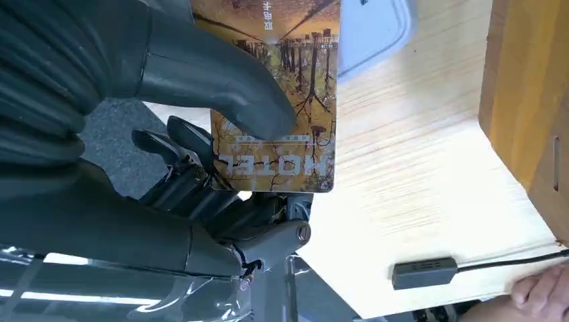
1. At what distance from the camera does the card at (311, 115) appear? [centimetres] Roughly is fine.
12 cm
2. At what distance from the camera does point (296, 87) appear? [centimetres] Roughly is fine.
12 cm
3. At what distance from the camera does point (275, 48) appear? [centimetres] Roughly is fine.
12 cm
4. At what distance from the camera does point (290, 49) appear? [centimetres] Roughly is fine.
12 cm
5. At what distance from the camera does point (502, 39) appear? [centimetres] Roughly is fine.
15 cm
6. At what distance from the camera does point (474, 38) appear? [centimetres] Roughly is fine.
17 cm
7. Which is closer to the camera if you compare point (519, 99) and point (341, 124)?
Point (519, 99)
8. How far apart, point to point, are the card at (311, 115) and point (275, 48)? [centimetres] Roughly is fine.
3 cm
